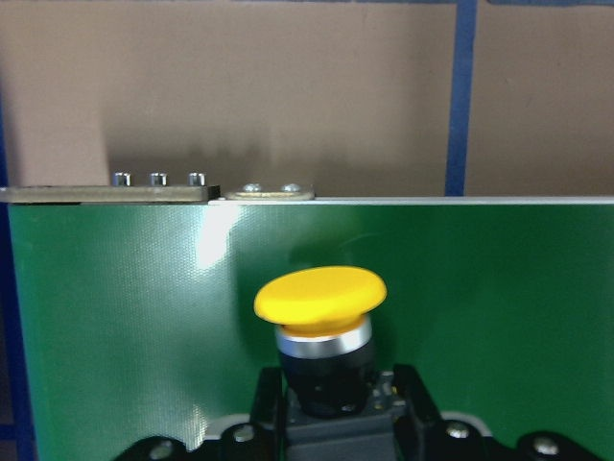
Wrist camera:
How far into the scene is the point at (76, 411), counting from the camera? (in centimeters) 17.9 centimeters
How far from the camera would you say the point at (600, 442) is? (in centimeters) 17.7 centimeters
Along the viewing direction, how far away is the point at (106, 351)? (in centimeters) 17.5 centimeters
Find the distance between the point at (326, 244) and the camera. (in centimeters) 16.7 centimeters
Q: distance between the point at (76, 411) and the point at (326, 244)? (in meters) 0.122 meters
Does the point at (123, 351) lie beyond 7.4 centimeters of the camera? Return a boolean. True
